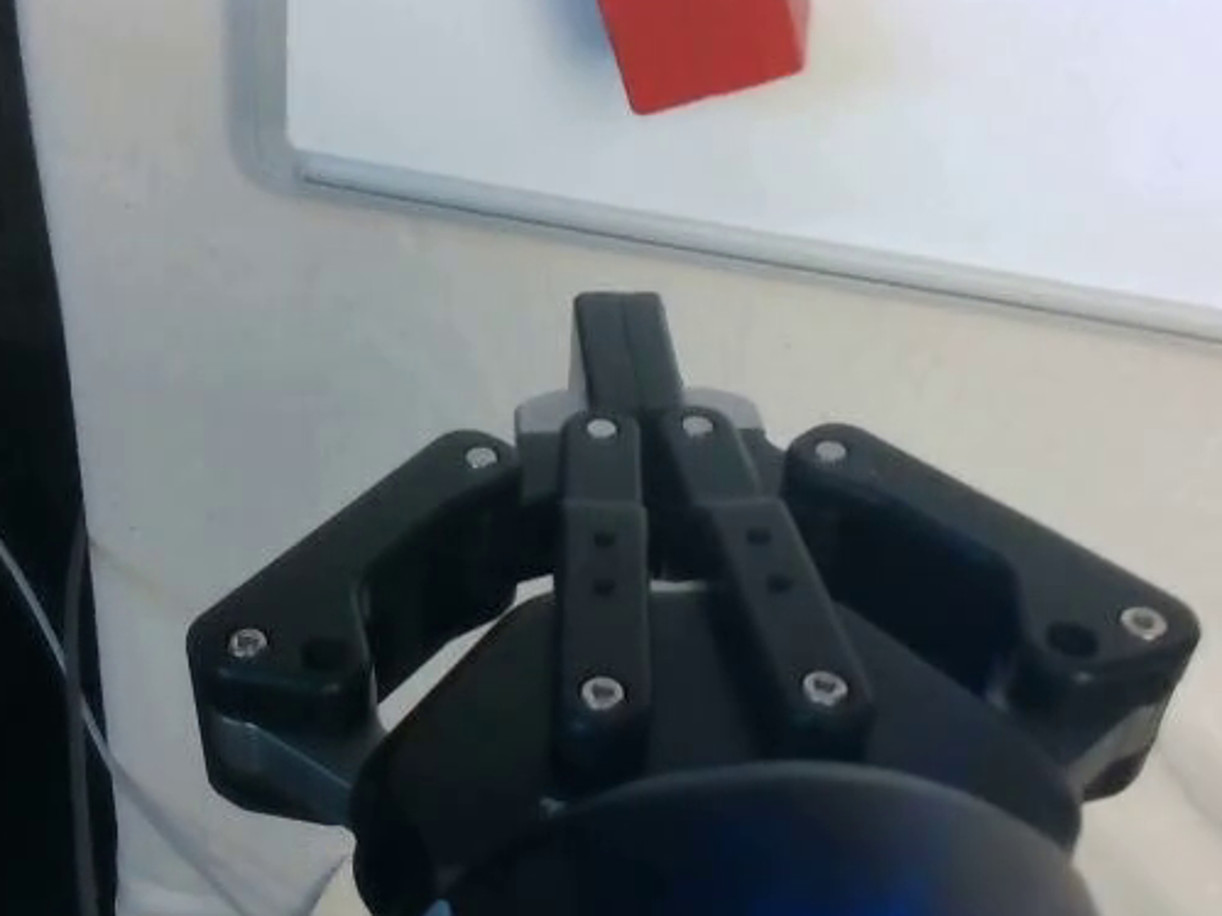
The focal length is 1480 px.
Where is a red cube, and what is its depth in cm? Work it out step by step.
Location: (696, 25)
Opposite edges: (611, 36), (804, 36)
Size in pixels = 804 - 611 = 193 px
Physical size ≈ 5.2 cm
Distance from the camera = focal length × physical size / size in pixels = 1480 × 5.2 / 193 = 39.9 cm
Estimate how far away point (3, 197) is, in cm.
152.1
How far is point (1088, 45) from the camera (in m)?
0.45
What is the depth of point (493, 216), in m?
0.52
